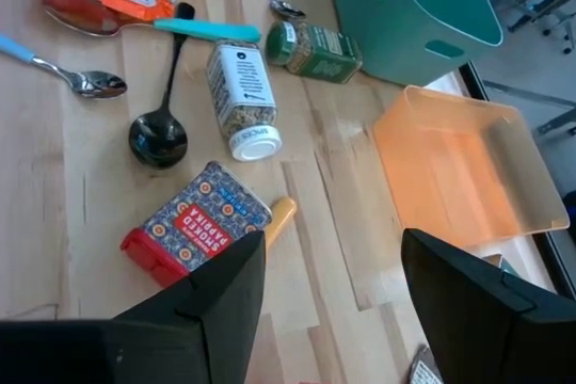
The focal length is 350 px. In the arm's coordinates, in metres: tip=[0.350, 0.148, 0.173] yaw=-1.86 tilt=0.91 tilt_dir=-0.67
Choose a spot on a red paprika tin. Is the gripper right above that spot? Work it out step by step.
Red paprika tin: at (196, 226)
Spot straight below the gripper: (214, 315)
Gap right in the picture ≈ -0.027 m
Gap up in the picture ≈ 0.050 m
Picture right, in the arm's axes = (cos(yaw), sin(yaw)) = (cos(-1.86), sin(-1.86)) = (-0.285, -0.958)
Picture up, in the arm's axes = (-sin(yaw), cos(yaw)) = (0.958, -0.285)
Move = gap right × picture right + gap up × picture up = -0.027 × (-0.285, -0.958) + 0.050 × (0.958, -0.285) = (0.056, 0.012) m
Goal = tip + move = (0.350, 0.148) + (0.056, 0.012) = (0.406, 0.160) m
Distance to move = √(0.056² + 0.012²) = 0.057 m
Lined up (within 0.02 m)? 0.057 ≥ 0.02, so no
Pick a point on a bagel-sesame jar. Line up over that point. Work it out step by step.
Bagel-sesame jar: at (240, 96)
Spot straight below the gripper: (214, 315)
Gap right in the picture ≈ -0.008 m (measured parallel to the ground, though from here the point appears right of the landing spot)
Gap up in the picture ≈ 0.172 m
Picture right, in the arm's axes = (cos(yaw), sin(yaw)) = (cos(-1.86), sin(-1.86)) = (-0.285, -0.958)
Picture up, in the arm's axes = (-sin(yaw), cos(yaw)) = (0.958, -0.285)
Move = gap right × picture right + gap up × picture up = -0.008 × (-0.285, -0.958) + 0.172 × (0.958, -0.285) = (0.167, -0.041) m
Goal = tip + move = (0.350, 0.148) + (0.167, -0.041) = (0.517, 0.107) m
Distance to move = √(0.167² + (-0.041)²) = 0.172 m
Already lined up (within 0.02 m)? 0.172 ≥ 0.02, so no
